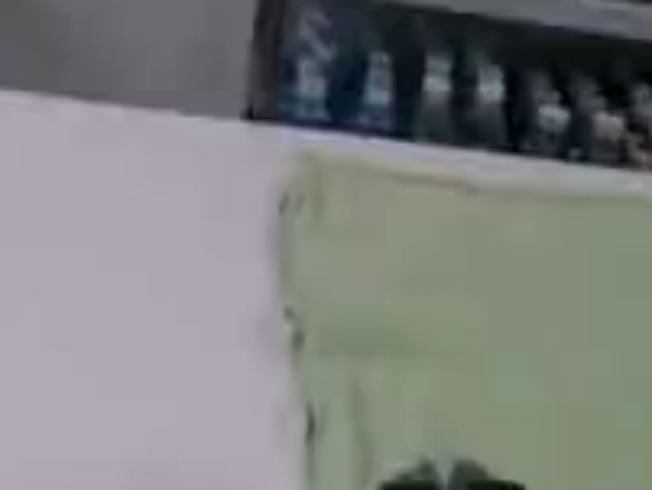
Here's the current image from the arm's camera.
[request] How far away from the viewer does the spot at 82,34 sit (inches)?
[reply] 73.3 inches
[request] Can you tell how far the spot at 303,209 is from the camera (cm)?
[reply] 45.8 centimetres
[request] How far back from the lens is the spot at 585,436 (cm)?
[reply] 33.8 centimetres
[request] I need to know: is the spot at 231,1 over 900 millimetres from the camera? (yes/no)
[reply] Yes
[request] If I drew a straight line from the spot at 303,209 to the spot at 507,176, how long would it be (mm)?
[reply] 121 millimetres
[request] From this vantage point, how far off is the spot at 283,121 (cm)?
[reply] 130.6 centimetres
